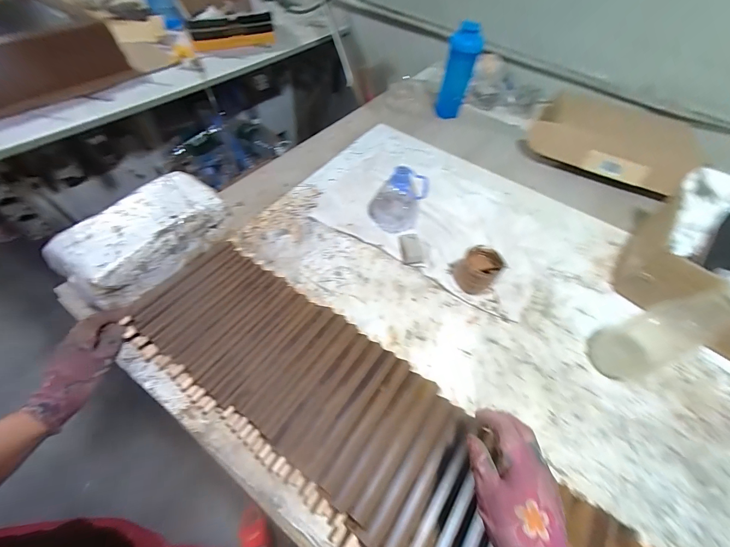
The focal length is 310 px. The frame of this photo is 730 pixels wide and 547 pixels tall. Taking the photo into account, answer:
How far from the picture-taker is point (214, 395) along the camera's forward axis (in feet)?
1.32

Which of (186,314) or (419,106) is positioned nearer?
(186,314)

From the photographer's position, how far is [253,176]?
0.76m

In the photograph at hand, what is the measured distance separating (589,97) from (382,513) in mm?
1252

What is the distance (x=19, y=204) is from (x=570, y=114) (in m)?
1.74

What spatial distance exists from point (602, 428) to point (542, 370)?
10.9cm

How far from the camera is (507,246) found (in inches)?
25.23

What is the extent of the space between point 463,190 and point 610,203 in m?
0.45

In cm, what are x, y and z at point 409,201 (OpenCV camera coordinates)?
(8.9, -14.4, 62.1)

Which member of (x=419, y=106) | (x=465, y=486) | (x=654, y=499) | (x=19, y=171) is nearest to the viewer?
(x=465, y=486)

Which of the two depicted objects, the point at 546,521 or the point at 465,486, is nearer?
the point at 546,521

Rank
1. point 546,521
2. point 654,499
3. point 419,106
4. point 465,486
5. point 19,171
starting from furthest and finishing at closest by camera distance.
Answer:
point 19,171
point 419,106
point 654,499
point 465,486
point 546,521

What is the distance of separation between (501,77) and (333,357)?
44.93 inches

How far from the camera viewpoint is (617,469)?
1.450ft

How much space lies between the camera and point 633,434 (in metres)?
0.47

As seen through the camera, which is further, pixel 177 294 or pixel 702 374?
pixel 702 374

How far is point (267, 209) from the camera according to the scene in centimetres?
68.4

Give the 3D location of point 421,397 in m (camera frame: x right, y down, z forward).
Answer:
(0.077, 0.169, 0.424)

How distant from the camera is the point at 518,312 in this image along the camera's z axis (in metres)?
0.57

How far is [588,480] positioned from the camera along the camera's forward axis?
0.43 meters

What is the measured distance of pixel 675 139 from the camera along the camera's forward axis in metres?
0.92

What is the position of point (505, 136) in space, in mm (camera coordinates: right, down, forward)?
(410, -401, 907)

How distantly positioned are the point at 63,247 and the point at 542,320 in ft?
2.58
